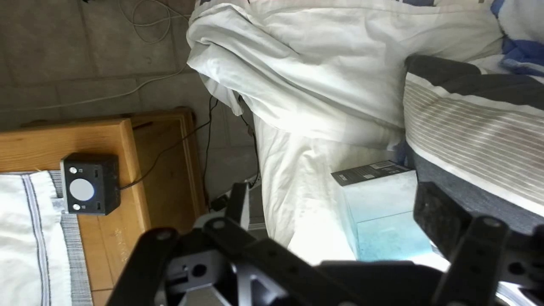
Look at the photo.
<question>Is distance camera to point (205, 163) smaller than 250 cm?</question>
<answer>Yes.</answer>
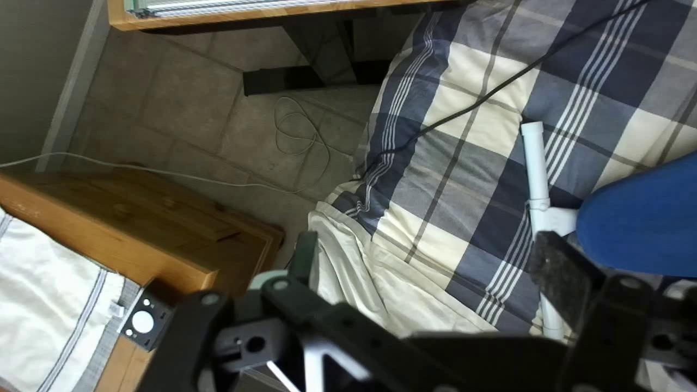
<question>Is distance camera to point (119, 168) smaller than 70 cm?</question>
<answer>No.</answer>
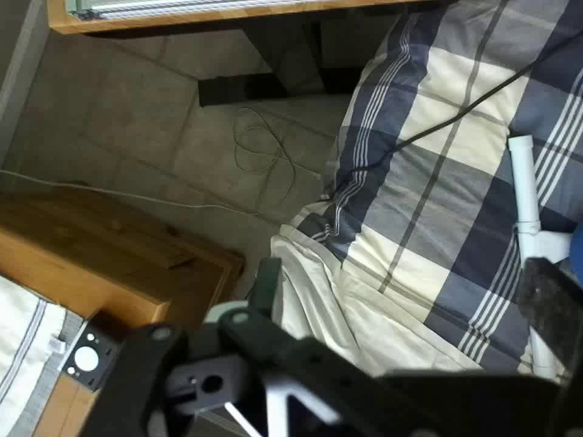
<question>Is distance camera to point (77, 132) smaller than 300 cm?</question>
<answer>Yes.</answer>
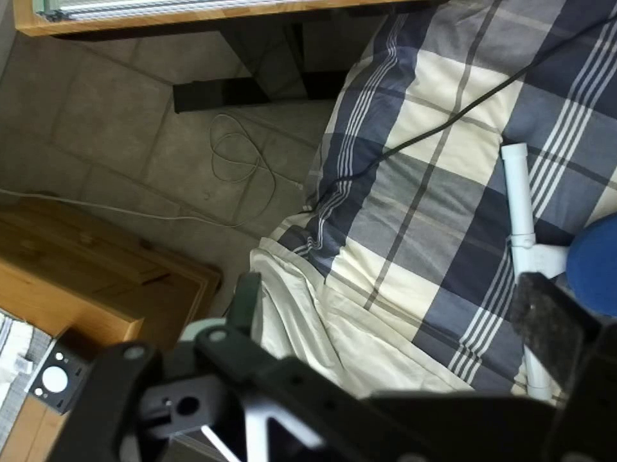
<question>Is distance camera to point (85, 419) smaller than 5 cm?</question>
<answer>No.</answer>
